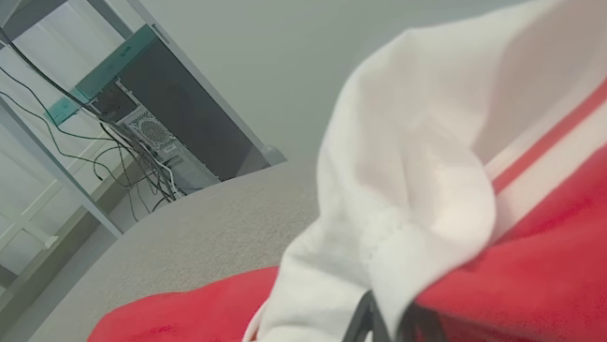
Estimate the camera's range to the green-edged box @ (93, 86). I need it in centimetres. ~114.1 cm
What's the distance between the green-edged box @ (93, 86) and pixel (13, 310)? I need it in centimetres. ~88.2 cm
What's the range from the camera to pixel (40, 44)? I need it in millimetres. ~1776 mm
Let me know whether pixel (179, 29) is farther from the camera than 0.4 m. yes
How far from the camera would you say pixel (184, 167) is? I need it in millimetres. ~1281 mm
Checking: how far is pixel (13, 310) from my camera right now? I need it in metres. ~1.572 m
